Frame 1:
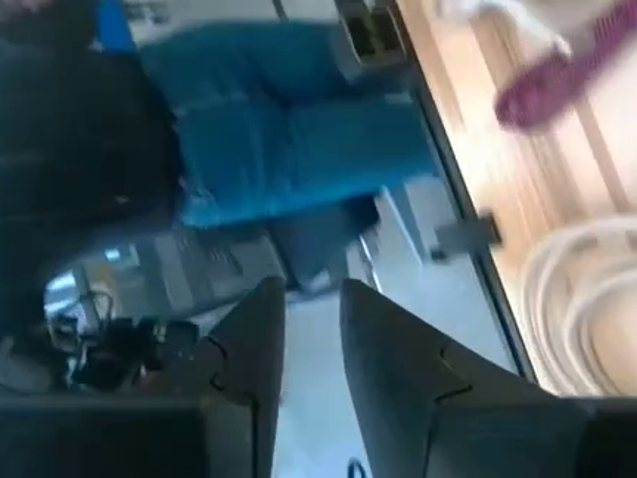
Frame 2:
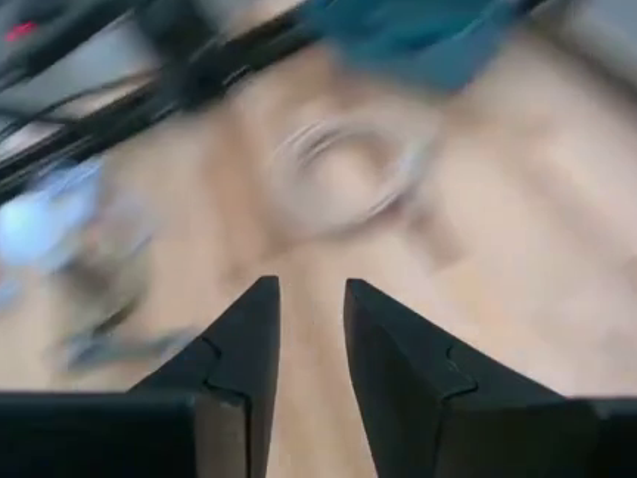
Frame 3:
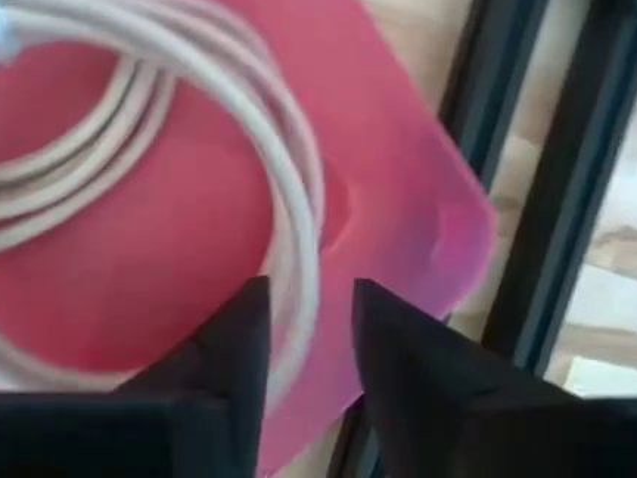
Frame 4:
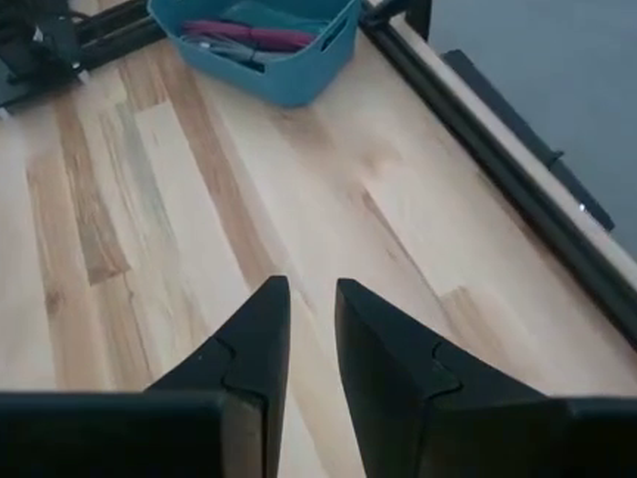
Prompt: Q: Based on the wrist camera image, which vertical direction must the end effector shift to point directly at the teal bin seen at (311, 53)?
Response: up

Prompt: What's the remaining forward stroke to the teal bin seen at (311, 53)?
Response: 358 mm

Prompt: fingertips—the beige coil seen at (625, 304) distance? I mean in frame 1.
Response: 254 mm

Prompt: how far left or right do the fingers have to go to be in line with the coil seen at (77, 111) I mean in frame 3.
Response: left: 71 mm

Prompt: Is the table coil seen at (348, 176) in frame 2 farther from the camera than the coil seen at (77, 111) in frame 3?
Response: yep

